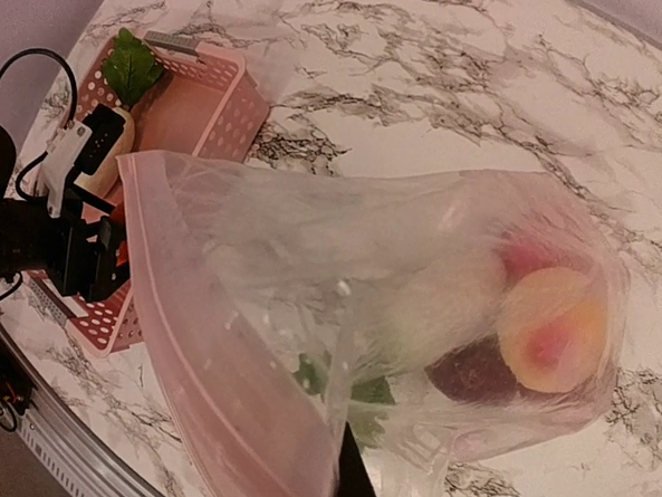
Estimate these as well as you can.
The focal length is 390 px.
<question>What distance is point (x=432, y=218) from the camera at? Measure in centimeters. Roughly is fine. Reply in plain English.</question>
<answer>33 cm from the camera.</answer>
<question>How far back from the lens is point (x=451, y=154)? Measure in centimeters. Roughly is fine. Reply in plain English.</question>
<answer>Approximately 33 cm.</answer>
<question>How far is point (x=304, y=212) from where the picture was taken? Measure in centimeters. Roughly is fine. Reply in plain English.</question>
<answer>Roughly 35 cm.</answer>
<question>Please report the distance between the lens and point (x=505, y=383). Measure in centimeters. Roughly is fine. Reply in plain English.</question>
<answer>28 cm, roughly.</answer>
<question>What's the camera's distance to point (x=627, y=423)? Measure in centimeters. Roughly is fine. Reply in plain English.</question>
<answer>Roughly 26 cm from the viewpoint.</answer>
